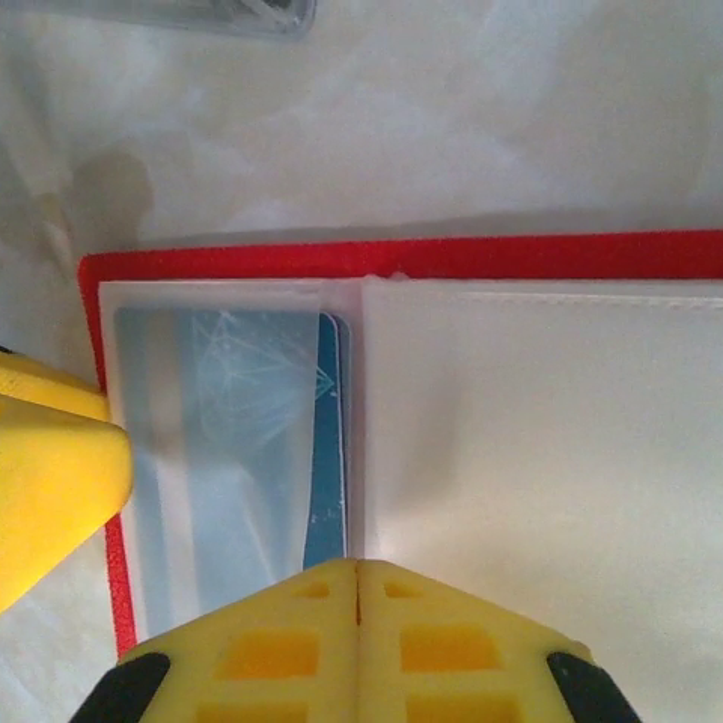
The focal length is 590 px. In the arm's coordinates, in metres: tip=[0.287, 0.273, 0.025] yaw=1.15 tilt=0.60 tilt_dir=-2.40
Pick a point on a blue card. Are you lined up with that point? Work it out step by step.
Blue card: pixel (238, 437)
Going straight down, the gripper lands at: (390, 558)
Gap right in the picture ≈ -0.033 m
Gap up in the picture ≈ 0.017 m
Picture right, in the arm's axes = (cos(yaw), sin(yaw)) = (cos(1.15), sin(1.15)) = (0.408, 0.913)
Picture up, in the arm's axes = (-sin(yaw), cos(yaw)) = (-0.913, 0.408)
Move = gap right * picture right + gap up * picture up = -0.033 * (0.408, 0.913) + 0.017 * (-0.913, 0.408) = (-0.029, -0.023) m
Goal = tip + move = (0.287, 0.273) + (-0.029, -0.023) = (0.258, 0.250) m
Distance to move = sqrt((-0.029)^2 + (-0.023)^2) = 0.037 m
Lined up (within 0.02 m)? 0.037 >= 0.02, so no
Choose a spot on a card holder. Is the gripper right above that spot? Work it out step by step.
Card holder: pixel (592, 452)
Going straight down, the gripper lands at: (390, 558)
Gap right in the picture ≈ 0.031 m
Gap up in the picture ≈ 0.026 m
Picture right, in the arm's axes = (cos(yaw), sin(yaw)) = (cos(1.15), sin(1.15)) = (0.408, 0.913)
Picture up, in the arm's axes = (-sin(yaw), cos(yaw)) = (-0.913, 0.408)
Move = gap right * picture right + gap up * picture up = 0.031 * (0.408, 0.913) + 0.026 * (-0.913, 0.408) = (-0.011, 0.039) m
Goal = tip + move = (0.287, 0.273) + (-0.011, 0.039) = (0.276, 0.312) m
Distance to move = sqrt((-0.011)^2 + 0.039^2) = 0.041 m
Lined up (within 0.02 m)? 0.041 >= 0.02, so no
